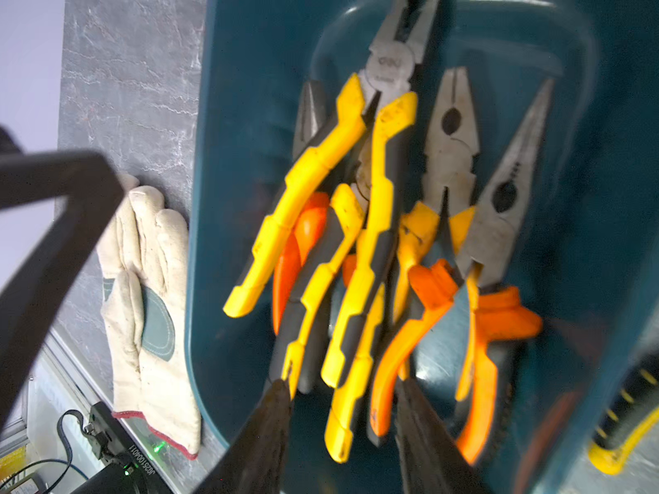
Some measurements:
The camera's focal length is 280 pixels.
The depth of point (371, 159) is 11.7 cm.
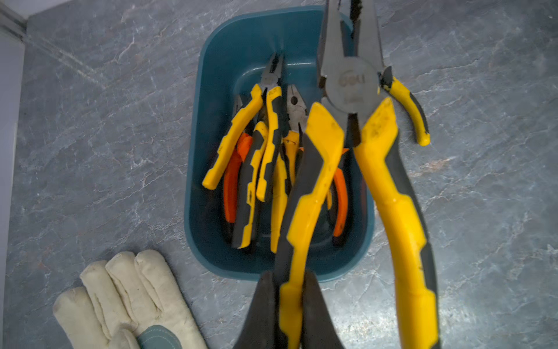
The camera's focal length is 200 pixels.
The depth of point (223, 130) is 23.8 cm.
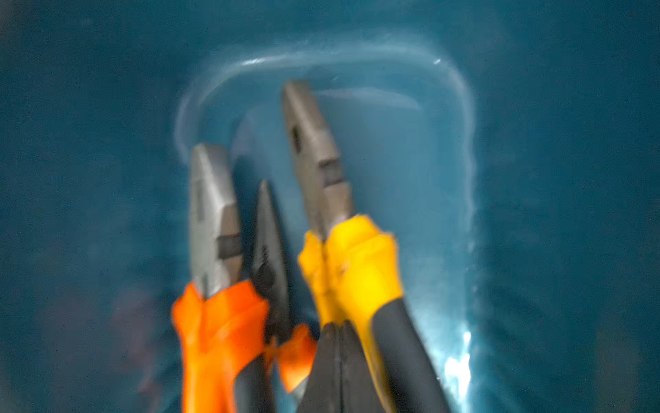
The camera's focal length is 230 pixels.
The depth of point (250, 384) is 8.3 cm.
